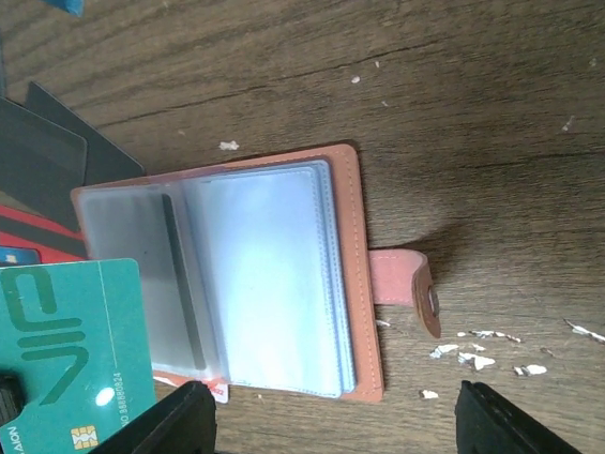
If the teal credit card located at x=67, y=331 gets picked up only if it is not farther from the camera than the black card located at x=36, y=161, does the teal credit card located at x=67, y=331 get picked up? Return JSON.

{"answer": "yes"}

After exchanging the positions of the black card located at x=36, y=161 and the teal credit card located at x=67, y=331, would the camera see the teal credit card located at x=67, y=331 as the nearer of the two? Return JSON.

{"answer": "no"}

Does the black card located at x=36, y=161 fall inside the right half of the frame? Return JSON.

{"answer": "no"}

